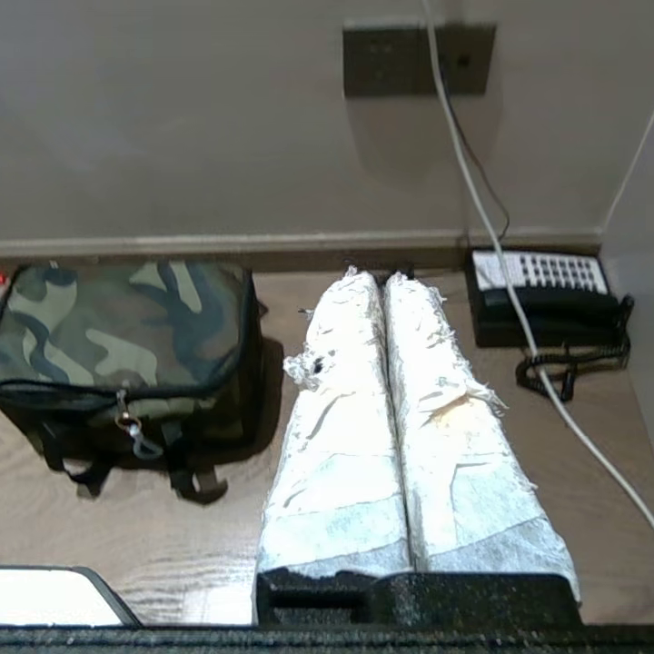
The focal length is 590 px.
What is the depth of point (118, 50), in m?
0.69
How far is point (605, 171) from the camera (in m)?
0.82
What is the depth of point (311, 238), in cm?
92.9
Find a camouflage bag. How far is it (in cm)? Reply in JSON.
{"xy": [119, 366], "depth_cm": 68.7}
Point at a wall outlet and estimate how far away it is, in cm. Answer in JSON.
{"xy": [385, 48], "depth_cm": 68.3}
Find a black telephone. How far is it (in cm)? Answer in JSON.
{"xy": [579, 316], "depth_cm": 83.6}
